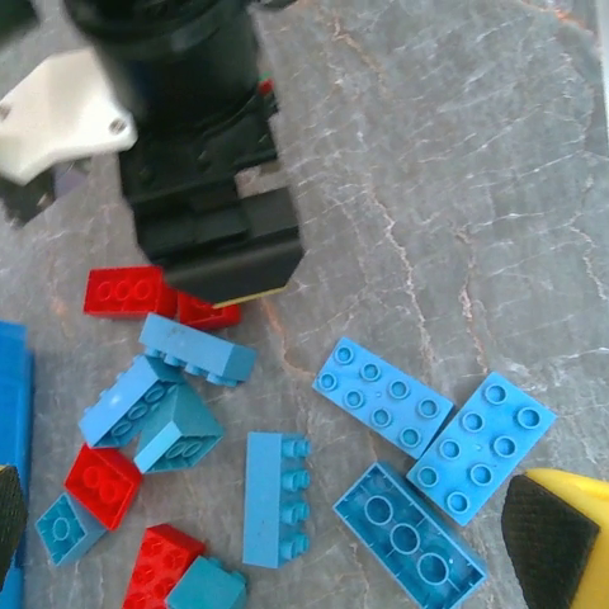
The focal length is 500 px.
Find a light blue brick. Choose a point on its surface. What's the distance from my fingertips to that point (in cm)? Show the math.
Where the fingertips would meet: pixel (264, 490), depth ≈ 9.4 cm
Light blue brick: pixel (482, 444), depth ≈ 22.1 cm
Forward = object depth − fingertip depth = 22.1 − 9.4 = 12.7 cm
Right of the fingertips ≈ 9.9 cm
Down from the fingertips ≈ 2.7 cm
Straight-line distance = √(forward² + right² + down²) = √(12.7² + 9.9² + 2.7²) = 16.3 cm
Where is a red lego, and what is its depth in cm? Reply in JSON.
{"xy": [104, 481], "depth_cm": 30.3}
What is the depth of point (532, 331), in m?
0.240
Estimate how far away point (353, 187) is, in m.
0.298
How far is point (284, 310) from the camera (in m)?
0.299
